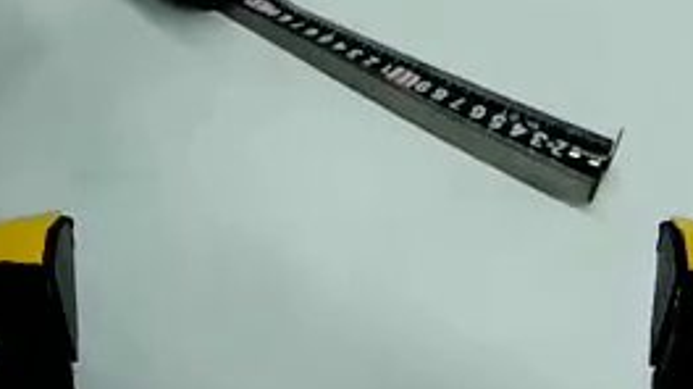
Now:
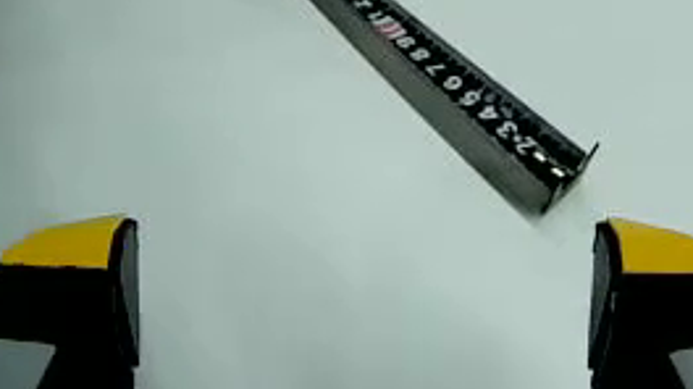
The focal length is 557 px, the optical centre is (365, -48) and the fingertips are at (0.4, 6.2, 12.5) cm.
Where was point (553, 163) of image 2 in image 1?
[588, 156]
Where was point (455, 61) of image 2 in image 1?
[473, 93]
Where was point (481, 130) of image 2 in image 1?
[517, 146]
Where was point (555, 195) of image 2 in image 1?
[598, 183]
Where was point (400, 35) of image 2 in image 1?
[415, 82]
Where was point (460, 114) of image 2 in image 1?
[494, 138]
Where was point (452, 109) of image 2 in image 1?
[485, 135]
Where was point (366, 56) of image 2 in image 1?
[390, 109]
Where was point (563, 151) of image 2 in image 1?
[593, 144]
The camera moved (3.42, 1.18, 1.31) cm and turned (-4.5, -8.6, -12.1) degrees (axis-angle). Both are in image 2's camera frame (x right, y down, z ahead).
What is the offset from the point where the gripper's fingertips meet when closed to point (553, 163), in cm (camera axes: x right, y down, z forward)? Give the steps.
In image 1: (588, 156)
Lens distortion: large, but it mostly cancels out here
With the camera's turn undone = (588, 156) rotated by (4.5, 8.6, 12.1) degrees = (636, 172)
Disparity in x = 636 − 553 = 83 px
Pixels from centre = 636 − 365 = 271 px
Depth = (focal length × move right − pixels from centre × move ahead) ÷ disparity = (557 × 3.42 − 271 × 1.31) ÷ 83 = (1904.94 − 355.01) ÷ 83 = 1549.93 ÷ 83 = 18.7 cm
Right of the camera ≈ 6.9 cm
Down from the camera ≈ 7.7 cm
From the fingertips = (right, down, depth) − fingertips = (6.9, 7.7, 18.7) − (0.4, 6.2, 12.5) = (6.5, 1.5, 6.2) cm
Would closing now pinch that exact spot? no
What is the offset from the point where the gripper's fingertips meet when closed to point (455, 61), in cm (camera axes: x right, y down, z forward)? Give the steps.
In image 1: (473, 93)
Lens distortion: small
With the camera's turn undone = (473, 93) rotated by (4.5, 8.6, 12.1) degrees = (531, 80)
Disparity in x = 531 − 455 = 76 px
Pixels from centre = 531 − 365 = 166 px
Depth = (focal length × move right − pixels from centre × move ahead) ÷ disparity = (557 × 3.42 − 166 × 1.31) ÷ 76 = (1904.94 − 217.46) ÷ 76 = 1687.48 ÷ 76 = 22.2 cm
Right of the camera = (x − centre x) × depth ÷ focal length = (455 − 365) × 22.2 ÷ 557 = 3.6 cm
Down from the camera = (y − centre y) × depth ÷ focal length = (61 − (-48)) × 22.2 ÷ 557 = 4.3 cm
From the fingertips = (right, down, depth) − fingertips = (3.6, 4.3, 22.2) − (0.4, 6.2, 12.5) = (3.2, -1.9, 9.7) cm
Would closing now pinch that exact spot? no
